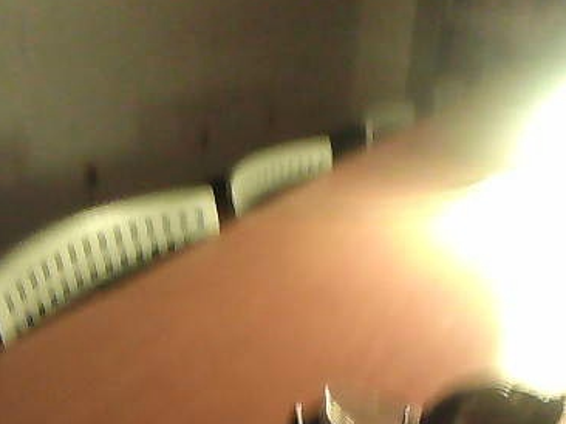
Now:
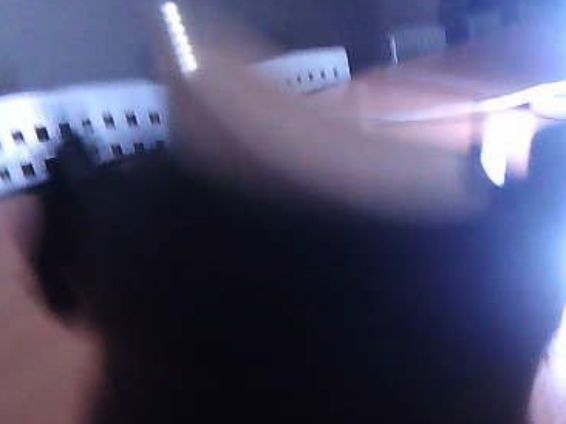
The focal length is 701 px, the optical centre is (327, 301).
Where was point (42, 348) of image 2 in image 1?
out of view
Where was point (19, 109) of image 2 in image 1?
[89, 227]
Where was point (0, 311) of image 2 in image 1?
[118, 402]
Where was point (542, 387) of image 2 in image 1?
out of view
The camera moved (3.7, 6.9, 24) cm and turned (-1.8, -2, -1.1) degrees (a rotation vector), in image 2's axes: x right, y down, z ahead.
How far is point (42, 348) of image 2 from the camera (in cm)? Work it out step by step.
In image 1: out of view, so can't triangulate
Estimated depth ≈ 44.9 cm
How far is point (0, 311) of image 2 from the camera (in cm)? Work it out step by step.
In image 1: (118, 402)
Lens distortion: small
Corrected for the turn = (118, 402) rotated by (1.8, 2, 1.1) degrees = (143, 375)
Parallax in x = 143 − 0 = 143 px
Pixels from centre = 143 − 327 = -184 px
Depth = (focal length × move right − pixels from centre × move ahead) / parallax = (701 × 3.7 − (-184) × 24) / 143 = (2593.7 − (-4416)) / 143 = 7009.7 / 143 = 49.0 cm
